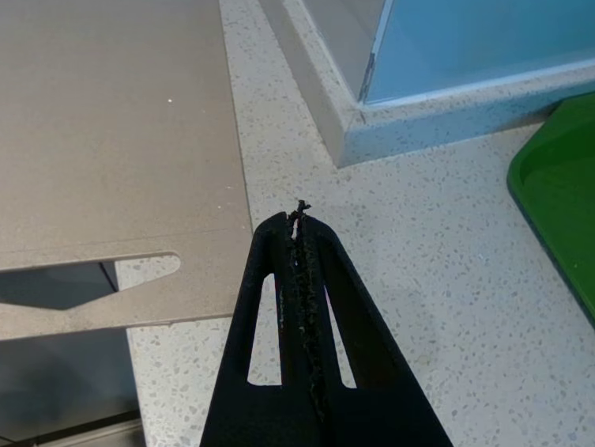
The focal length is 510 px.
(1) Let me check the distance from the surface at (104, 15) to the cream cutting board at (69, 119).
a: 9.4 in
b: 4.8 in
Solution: b
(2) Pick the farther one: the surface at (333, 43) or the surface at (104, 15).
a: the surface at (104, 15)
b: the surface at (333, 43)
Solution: a
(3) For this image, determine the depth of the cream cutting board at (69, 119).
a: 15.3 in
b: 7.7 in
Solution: a
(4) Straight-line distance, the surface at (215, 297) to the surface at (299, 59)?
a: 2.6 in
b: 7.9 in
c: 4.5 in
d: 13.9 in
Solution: b
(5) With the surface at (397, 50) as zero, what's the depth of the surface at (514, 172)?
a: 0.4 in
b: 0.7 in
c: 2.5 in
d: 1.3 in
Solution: c
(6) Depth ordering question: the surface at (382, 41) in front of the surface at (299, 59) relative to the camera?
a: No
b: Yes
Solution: b
